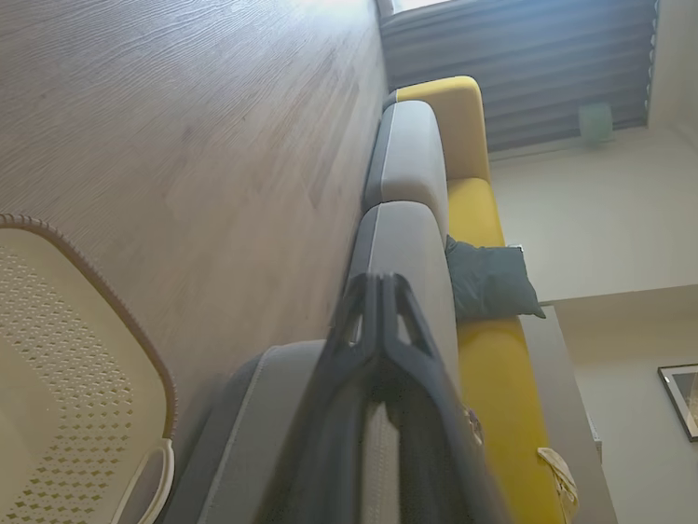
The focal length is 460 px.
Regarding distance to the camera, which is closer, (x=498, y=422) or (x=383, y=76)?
(x=498, y=422)

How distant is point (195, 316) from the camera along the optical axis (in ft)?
2.716

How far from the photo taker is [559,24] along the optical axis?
2859mm

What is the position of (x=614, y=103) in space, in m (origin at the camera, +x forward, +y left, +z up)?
(3.061, -1.925, 1.147)

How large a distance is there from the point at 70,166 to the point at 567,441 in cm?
179.4

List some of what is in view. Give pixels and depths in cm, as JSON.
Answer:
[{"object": "dark cushion", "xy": [487, 281], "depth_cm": 190.7}]

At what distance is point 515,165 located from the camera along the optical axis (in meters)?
3.241

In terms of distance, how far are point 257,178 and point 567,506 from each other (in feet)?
4.598

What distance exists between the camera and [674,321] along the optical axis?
7.179 feet

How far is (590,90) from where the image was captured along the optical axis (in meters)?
3.048

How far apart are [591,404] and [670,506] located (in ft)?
1.617

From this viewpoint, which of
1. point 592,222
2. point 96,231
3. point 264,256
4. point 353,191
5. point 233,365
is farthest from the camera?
point 592,222

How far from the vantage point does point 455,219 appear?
2466 millimetres

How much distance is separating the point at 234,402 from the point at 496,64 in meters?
3.119

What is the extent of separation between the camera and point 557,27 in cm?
286.8

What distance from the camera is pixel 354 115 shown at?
2.060m

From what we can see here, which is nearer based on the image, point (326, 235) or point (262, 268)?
point (262, 268)

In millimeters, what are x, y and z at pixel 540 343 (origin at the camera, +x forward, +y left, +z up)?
(2043, -878, -375)
